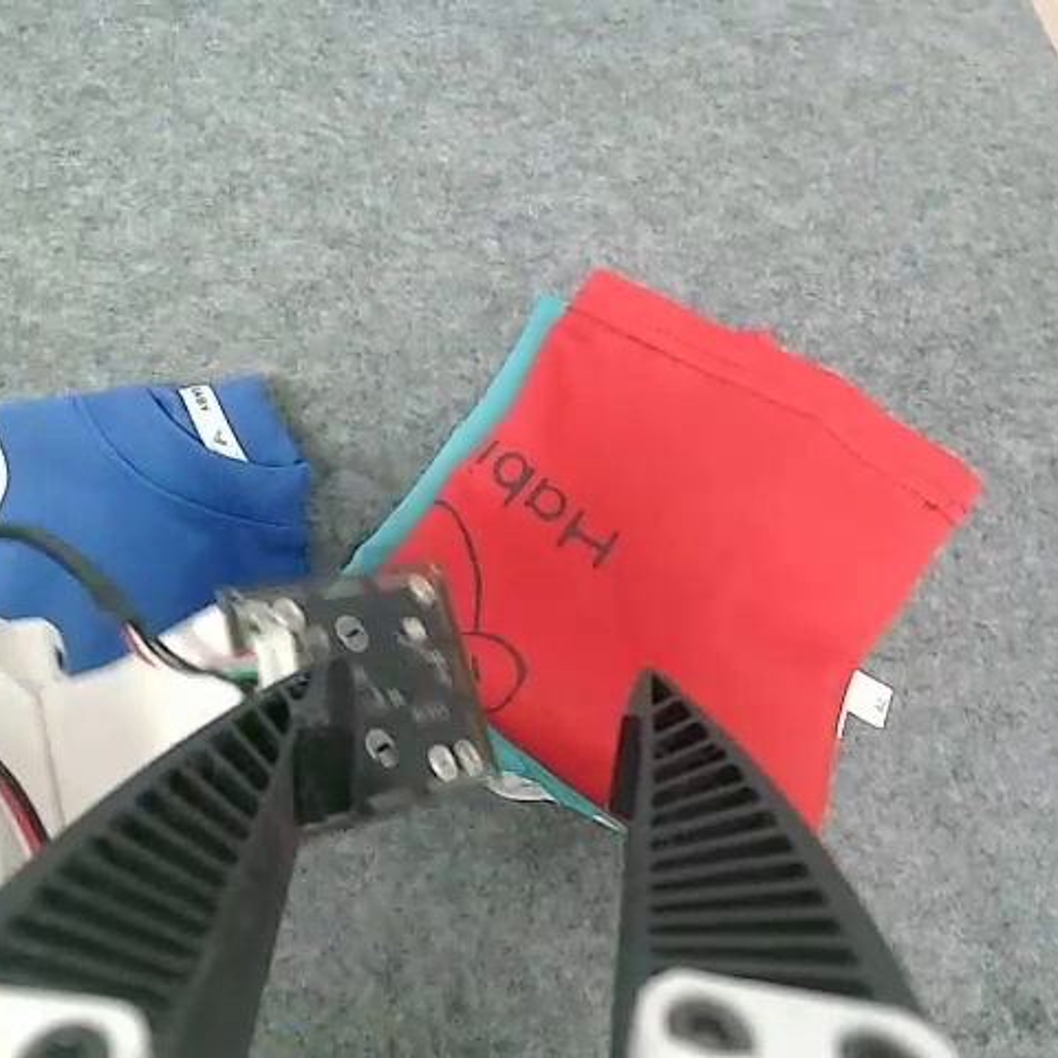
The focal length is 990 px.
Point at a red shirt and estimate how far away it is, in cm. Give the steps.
Position in the image: (708, 554)
Edge pixels: (445, 445), (851, 675)
Size in pixels = sqrt((851 - 445)^2 + (675 - 445)^2) = 467 px
Real size ≈ 14.9 cm
Depth = focal length * real size / size in pixels = 990 * 14.9 / 467 = 31.6 cm
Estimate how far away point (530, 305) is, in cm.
40.3
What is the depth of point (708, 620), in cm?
30.8
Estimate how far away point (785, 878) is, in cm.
9.1
